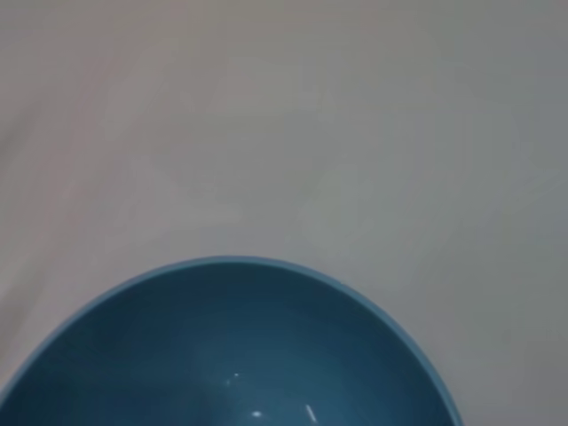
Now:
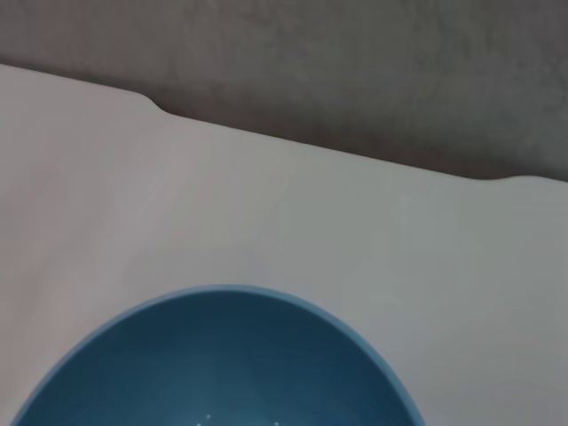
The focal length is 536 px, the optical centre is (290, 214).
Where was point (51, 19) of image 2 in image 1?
out of view
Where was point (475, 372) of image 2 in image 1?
out of view
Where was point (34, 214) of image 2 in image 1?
[53, 33]
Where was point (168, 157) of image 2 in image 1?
out of view
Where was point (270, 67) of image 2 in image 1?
out of view
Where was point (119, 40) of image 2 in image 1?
out of view
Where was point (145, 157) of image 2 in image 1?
out of view
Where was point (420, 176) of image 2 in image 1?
out of view
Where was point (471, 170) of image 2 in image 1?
out of view
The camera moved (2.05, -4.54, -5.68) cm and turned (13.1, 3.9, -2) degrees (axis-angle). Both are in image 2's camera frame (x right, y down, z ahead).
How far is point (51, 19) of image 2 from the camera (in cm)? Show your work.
Match in image 1: out of view, so can't triangulate
Estimated depth ≈ 57.4 cm
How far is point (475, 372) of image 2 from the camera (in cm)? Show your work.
Match in image 1: out of view, so can't triangulate
Estimated depth ≈ 34.4 cm
